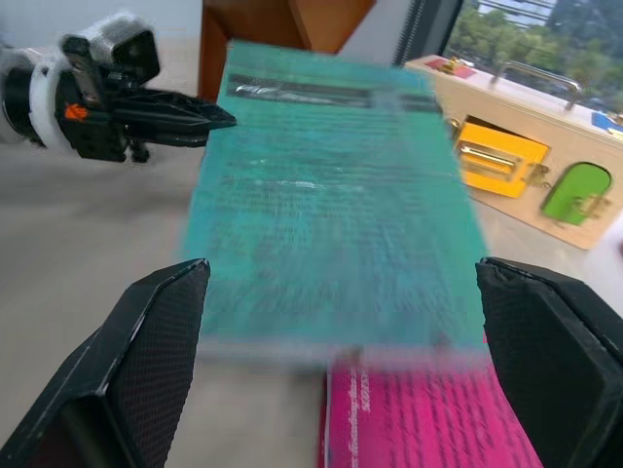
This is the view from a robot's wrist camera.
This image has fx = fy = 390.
Compute the depth of the spot at pixel (x=421, y=294) in camera coordinates. Round it. Don't use digits.
Twenty centimetres
Compute the depth of the spot at pixel (x=136, y=334) in camera coordinates. Round it. Don't use digits.
Six centimetres
Compute the depth of the spot at pixel (x=79, y=52) in camera coordinates. Round it. Don't use digits.
Twenty-one centimetres
Compute the depth of the spot at pixel (x=149, y=107) in camera coordinates. Round it. Don't use digits.
Twenty-four centimetres
